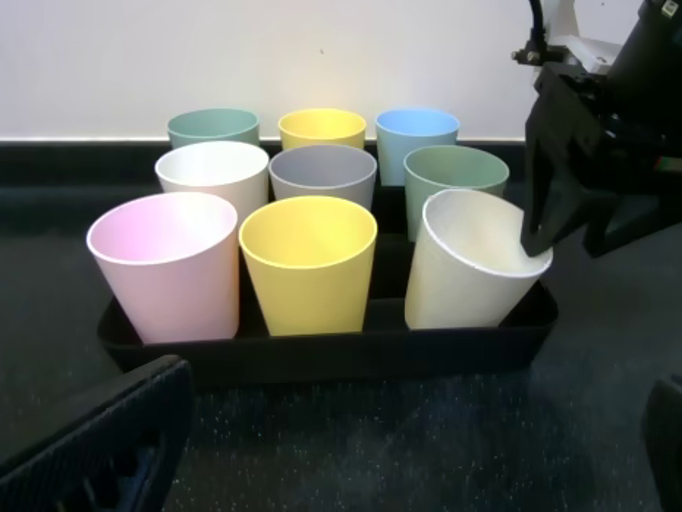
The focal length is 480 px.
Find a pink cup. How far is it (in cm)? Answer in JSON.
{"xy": [167, 263], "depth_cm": 22.5}
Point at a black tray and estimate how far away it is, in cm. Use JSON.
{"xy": [326, 357], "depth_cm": 26.4}
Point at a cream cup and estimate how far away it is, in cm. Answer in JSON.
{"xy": [467, 270], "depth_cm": 24.8}
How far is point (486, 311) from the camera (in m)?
0.269
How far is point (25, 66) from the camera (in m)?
0.426
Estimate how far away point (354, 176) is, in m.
0.361
